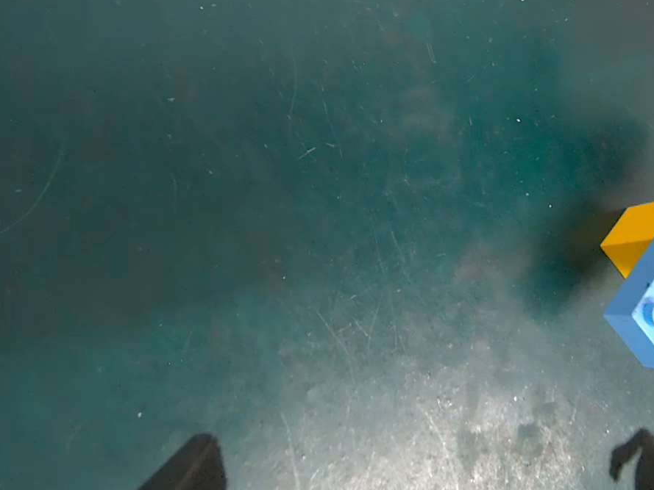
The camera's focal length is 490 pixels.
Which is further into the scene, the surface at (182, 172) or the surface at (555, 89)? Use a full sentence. Of the two, the surface at (182, 172) and the surface at (555, 89), the farther is the surface at (555, 89).
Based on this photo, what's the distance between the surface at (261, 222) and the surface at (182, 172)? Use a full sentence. The distance of the surface at (261, 222) from the surface at (182, 172) is about 37 mm.
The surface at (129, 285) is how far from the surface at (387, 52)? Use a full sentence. Between the surface at (387, 52) and the surface at (129, 285), the distance is 147 mm.
